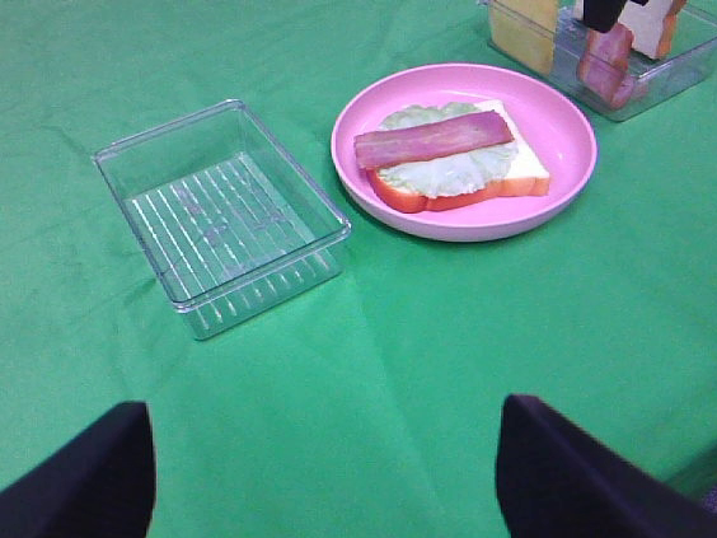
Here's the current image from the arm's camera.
Tell me the sideways distance I'd have to cover to line up with the green cloth @ (327, 431). [centimetres]
Answer: right 0.6
Measured only along the gripper's pointing direction, how far away from the fingertips is the green cloth @ (327, 431) (centimetres)? Digits only.
Answer: 22.6
